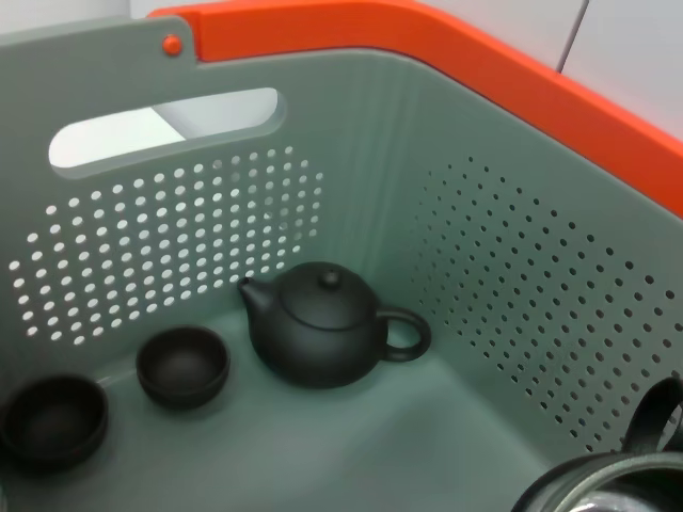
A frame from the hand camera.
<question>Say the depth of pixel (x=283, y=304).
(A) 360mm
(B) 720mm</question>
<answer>(A) 360mm</answer>
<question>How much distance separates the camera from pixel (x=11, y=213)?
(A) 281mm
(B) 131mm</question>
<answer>(A) 281mm</answer>
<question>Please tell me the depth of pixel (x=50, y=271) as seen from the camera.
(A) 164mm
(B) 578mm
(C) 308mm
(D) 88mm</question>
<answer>(C) 308mm</answer>
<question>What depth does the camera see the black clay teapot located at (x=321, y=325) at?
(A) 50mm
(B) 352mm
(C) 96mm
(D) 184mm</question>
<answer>(B) 352mm</answer>
